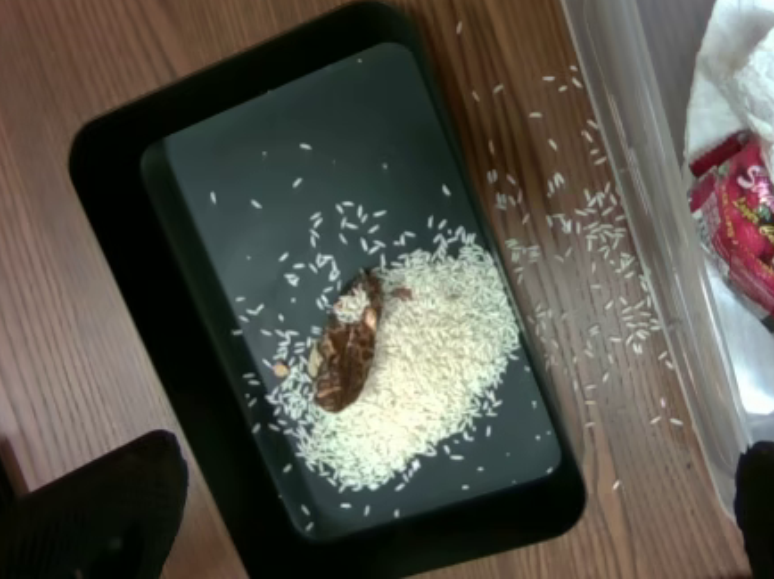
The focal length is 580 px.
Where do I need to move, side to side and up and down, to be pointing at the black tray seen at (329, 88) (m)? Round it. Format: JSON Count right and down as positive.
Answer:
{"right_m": -0.07, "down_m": -0.02}
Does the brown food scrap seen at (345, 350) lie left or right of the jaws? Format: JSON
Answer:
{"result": "left"}
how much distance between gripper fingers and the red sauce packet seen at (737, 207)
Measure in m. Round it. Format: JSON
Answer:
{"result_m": 0.22}
